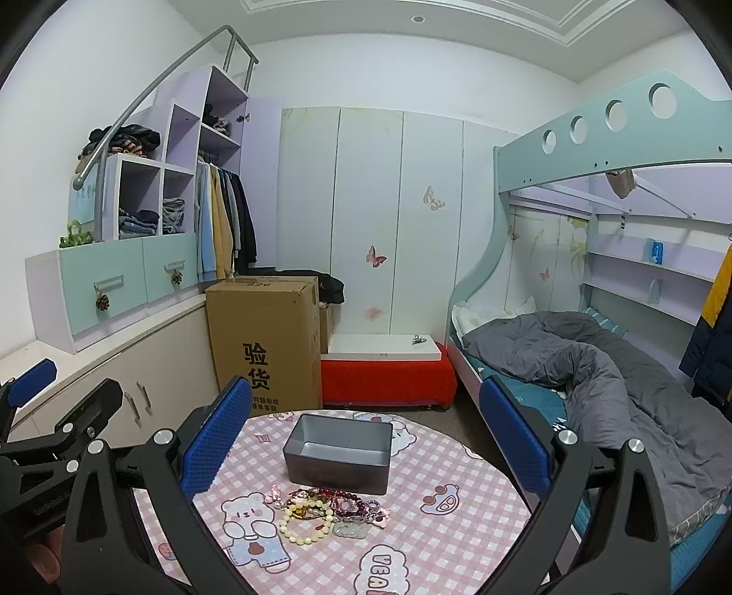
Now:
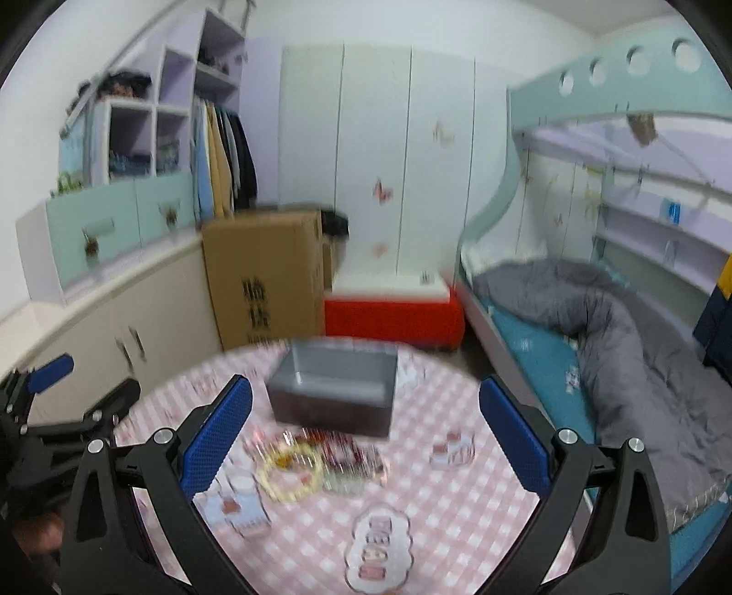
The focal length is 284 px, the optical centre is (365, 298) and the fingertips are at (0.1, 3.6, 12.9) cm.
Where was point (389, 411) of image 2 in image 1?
[386, 471]
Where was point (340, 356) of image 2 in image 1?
[343, 426]
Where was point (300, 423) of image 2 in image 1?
[311, 483]
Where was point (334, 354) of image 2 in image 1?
[337, 423]
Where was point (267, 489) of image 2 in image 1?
[287, 534]
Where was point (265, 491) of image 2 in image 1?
[285, 536]
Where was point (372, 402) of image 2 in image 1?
[372, 463]
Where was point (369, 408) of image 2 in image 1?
[369, 469]
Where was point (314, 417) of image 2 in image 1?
[323, 478]
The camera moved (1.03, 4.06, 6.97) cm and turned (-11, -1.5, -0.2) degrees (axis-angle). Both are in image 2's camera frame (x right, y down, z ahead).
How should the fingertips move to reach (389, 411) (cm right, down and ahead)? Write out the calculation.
Same point in image 1: (386, 471)
Lens distortion: too large to triangulate
Depth: about 27.7 cm
Right of the camera: about 2.5 cm
Down from the camera: about 11.7 cm
From the fingertips = (right, down, depth) - fingertips = (2.5, 11.7, 27.7) - (0.1, 3.6, 12.9) = (2.4, 8.1, 14.8) cm
If I closed now, would that point be between the fingertips? no
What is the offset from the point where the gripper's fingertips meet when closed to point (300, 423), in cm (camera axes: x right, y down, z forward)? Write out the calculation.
Same point in image 1: (311, 483)
Lens distortion: too large to triangulate
Depth: about 30.6 cm
Right of the camera: about -7.7 cm
Down from the camera: about 14.7 cm
From the fingertips = (right, down, depth) - fingertips = (-7.7, 14.7, 30.6) - (0.1, 3.6, 12.9) = (-7.8, 11.1, 17.7) cm
If I closed now, would that point be between the fingertips? no
